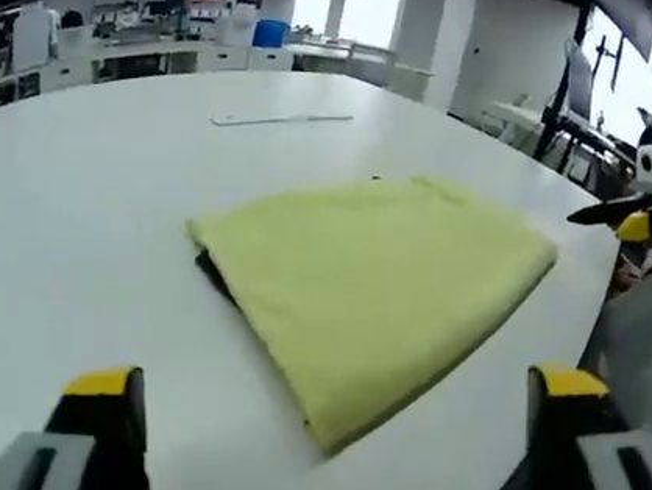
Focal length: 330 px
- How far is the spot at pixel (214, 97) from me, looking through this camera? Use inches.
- Estimated at 26.1 inches.
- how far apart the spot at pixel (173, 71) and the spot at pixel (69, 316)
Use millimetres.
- Somewhere around 3015 millimetres.
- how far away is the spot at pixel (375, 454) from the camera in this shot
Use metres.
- The camera is 0.148 metres from the spot at pixel (375, 454).
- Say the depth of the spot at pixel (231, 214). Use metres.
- It's 0.284 metres away.
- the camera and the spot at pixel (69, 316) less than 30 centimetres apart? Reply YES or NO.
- YES
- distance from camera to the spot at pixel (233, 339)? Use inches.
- The depth is 7.7 inches.
